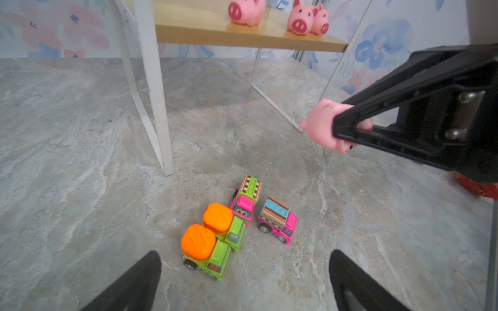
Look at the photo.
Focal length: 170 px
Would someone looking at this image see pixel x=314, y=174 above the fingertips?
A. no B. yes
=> B.
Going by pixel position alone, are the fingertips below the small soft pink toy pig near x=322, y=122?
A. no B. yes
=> B.
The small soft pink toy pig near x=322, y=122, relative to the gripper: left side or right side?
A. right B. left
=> A.
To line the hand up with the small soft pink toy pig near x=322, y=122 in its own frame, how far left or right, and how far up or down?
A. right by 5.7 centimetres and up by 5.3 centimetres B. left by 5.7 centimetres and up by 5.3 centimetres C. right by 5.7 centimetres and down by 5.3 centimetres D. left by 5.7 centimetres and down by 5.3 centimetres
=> A.
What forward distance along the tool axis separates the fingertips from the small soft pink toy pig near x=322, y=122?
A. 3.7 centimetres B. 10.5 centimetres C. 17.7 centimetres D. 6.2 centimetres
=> D.
